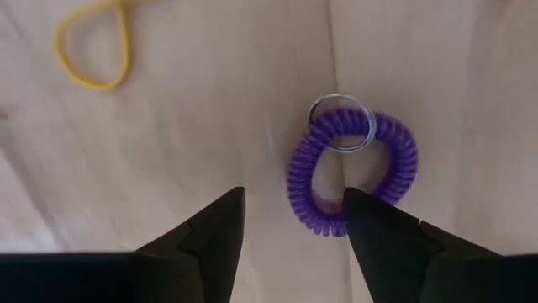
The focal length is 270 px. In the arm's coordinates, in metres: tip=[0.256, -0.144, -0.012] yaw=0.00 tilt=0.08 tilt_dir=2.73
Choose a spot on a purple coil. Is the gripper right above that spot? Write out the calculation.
Purple coil: pixel (340, 122)
Where the gripper would land: (296, 201)
Error right in the image: about 0.015 m
Error up in the image: about 0.033 m
Image right, in the arm's axes = (cos(yaw), sin(yaw)) = (cos(0.00), sin(0.00)) = (1.000, 0.000)
Image up, in the arm's axes = (-sin(yaw), cos(yaw)) = (0.000, 1.000)
Move = error right * image right + error up * image up = 0.015 * (1.000, 0.000) + 0.033 * (0.000, 1.000) = (0.015, 0.033) m
Target = tip + move = (0.256, -0.144) + (0.015, 0.033) = (0.271, -0.111) m
Distance to move = sqrt(0.015^2 + 0.033^2) = 0.036 m
Lined up (within 0.02 m)? 0.036 >= 0.02, so no
